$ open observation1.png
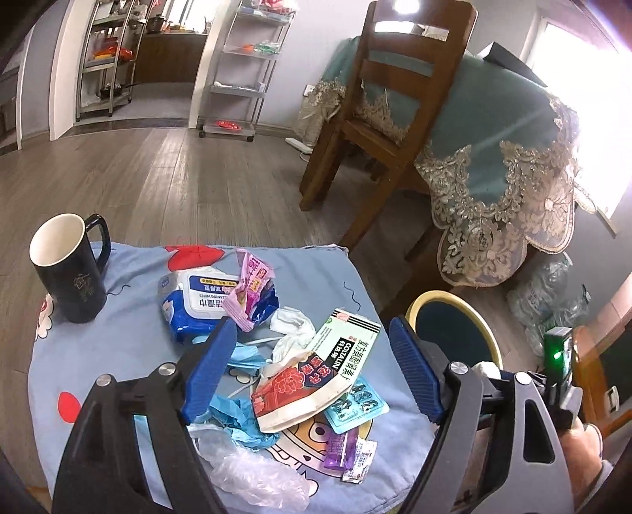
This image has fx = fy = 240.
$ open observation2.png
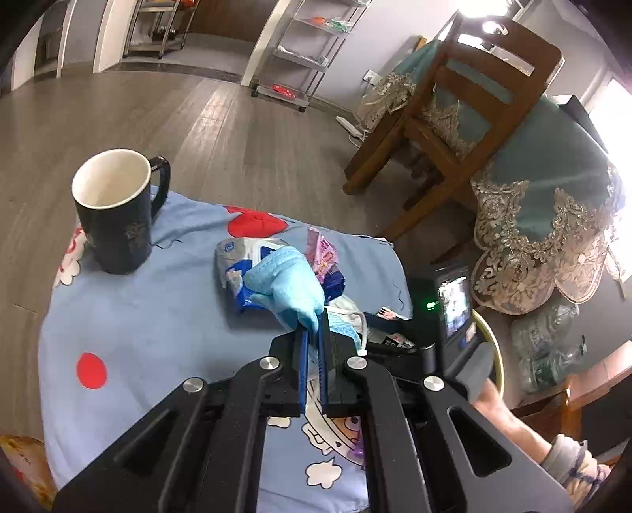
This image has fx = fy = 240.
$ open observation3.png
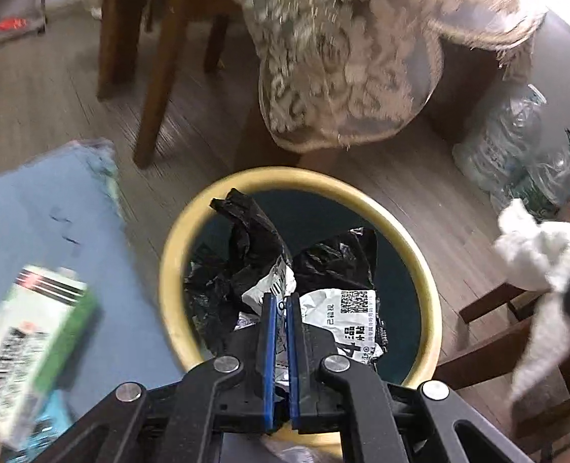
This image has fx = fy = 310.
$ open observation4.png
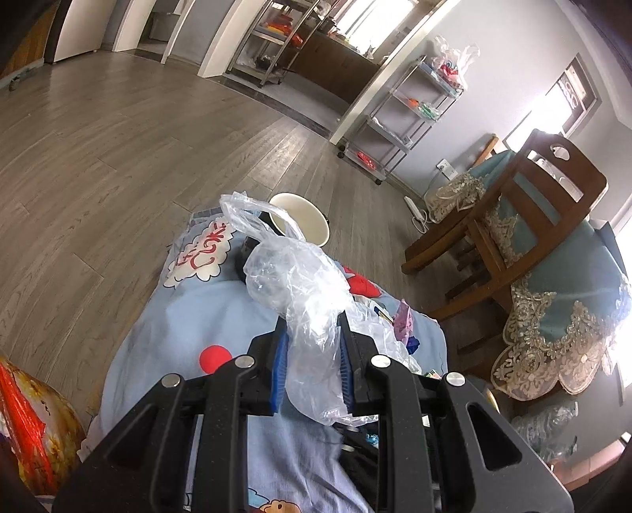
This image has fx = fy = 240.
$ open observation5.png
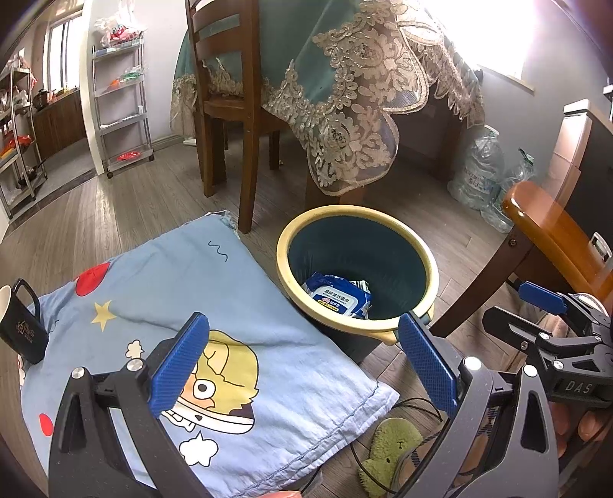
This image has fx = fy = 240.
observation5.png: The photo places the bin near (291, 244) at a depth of 0.378 m.
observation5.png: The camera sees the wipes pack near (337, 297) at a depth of 0.464 m.
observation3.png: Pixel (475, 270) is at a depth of 0.775 m.
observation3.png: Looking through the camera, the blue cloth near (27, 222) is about 0.210 m away.
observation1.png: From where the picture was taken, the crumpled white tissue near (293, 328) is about 0.304 m away.
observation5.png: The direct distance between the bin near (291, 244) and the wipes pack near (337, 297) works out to 0.159 m.
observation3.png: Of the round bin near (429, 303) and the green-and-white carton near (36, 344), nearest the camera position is the green-and-white carton.
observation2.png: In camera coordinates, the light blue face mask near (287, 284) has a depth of 0.111 m.
